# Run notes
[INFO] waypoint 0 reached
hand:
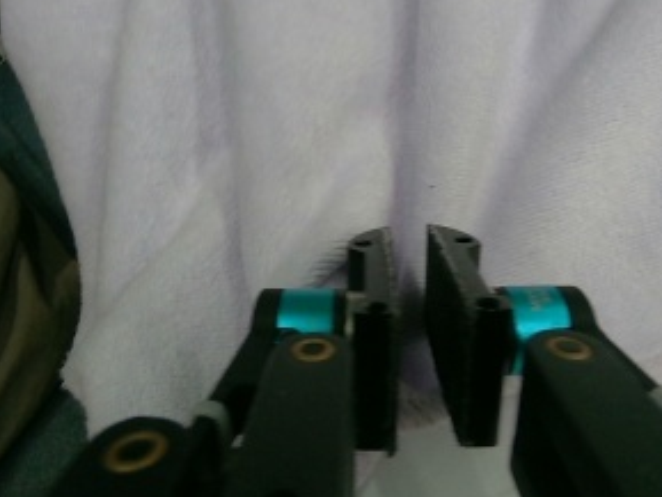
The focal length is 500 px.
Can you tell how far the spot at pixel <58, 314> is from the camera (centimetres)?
Approximately 25 cm
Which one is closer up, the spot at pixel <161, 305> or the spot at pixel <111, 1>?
The spot at pixel <161, 305>
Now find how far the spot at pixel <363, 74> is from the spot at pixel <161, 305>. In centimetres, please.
Approximately 9 cm
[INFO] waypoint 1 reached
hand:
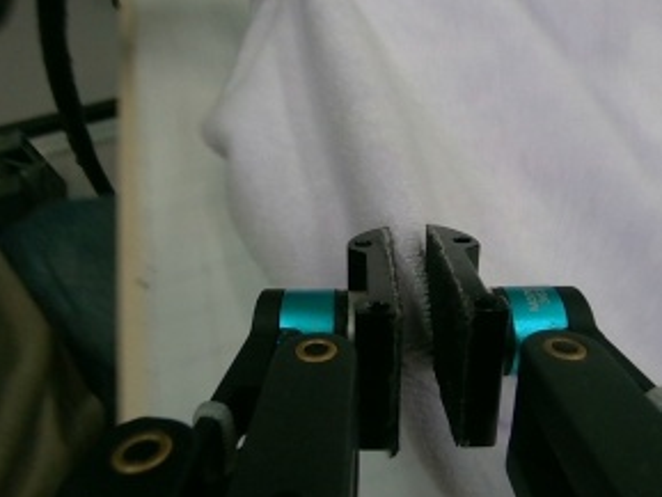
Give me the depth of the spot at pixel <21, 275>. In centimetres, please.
Approximately 34 cm
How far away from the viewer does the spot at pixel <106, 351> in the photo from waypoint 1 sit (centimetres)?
Approximately 32 cm
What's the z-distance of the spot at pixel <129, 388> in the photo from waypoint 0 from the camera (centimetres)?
Approximately 12 cm
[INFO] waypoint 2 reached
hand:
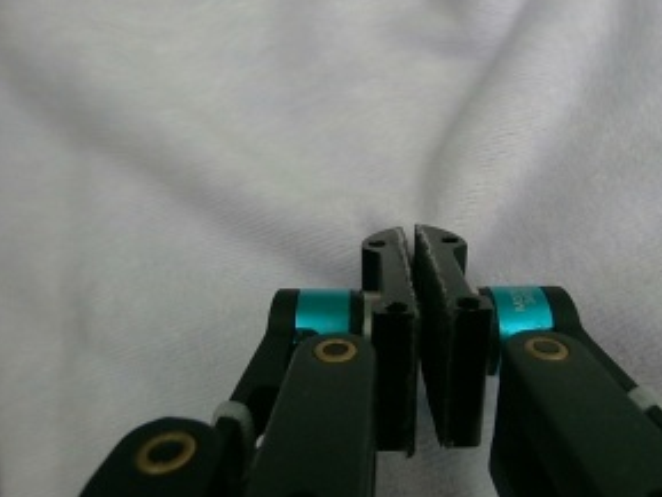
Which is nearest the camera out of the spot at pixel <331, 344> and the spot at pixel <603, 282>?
The spot at pixel <331, 344>
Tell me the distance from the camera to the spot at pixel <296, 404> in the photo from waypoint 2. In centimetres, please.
Approximately 6 cm
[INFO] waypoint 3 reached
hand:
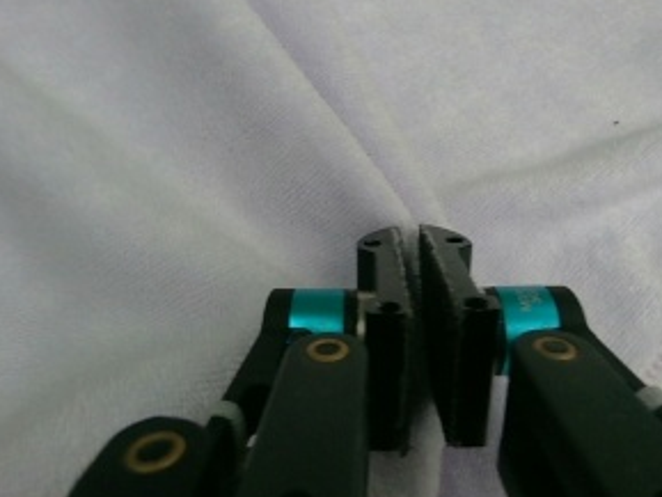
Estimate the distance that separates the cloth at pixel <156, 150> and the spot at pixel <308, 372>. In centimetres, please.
Approximately 9 cm
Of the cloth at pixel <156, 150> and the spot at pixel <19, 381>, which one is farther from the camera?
The cloth at pixel <156, 150>
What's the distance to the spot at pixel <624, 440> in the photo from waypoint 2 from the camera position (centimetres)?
Approximately 5 cm
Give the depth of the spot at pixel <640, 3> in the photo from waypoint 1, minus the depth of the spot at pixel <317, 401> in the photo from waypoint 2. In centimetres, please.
21 cm
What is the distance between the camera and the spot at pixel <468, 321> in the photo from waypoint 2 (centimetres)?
Approximately 8 cm
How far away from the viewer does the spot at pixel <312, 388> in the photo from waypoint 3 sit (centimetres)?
Approximately 6 cm
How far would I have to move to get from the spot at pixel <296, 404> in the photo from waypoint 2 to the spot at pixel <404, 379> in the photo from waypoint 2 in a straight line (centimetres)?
Approximately 3 cm
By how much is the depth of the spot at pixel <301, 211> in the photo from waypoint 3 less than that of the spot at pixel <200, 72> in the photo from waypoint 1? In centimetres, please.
18 cm
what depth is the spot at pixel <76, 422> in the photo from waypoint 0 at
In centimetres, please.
Approximately 22 cm
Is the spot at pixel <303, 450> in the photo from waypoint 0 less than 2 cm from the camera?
No
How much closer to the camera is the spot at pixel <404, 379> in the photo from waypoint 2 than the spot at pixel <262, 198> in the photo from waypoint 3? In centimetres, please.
4 cm
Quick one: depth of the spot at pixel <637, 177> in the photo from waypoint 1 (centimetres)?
Approximately 21 cm
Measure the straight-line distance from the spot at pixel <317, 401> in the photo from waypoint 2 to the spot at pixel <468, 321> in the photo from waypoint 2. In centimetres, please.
Approximately 3 cm
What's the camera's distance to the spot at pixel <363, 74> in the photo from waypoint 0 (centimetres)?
Approximately 16 cm
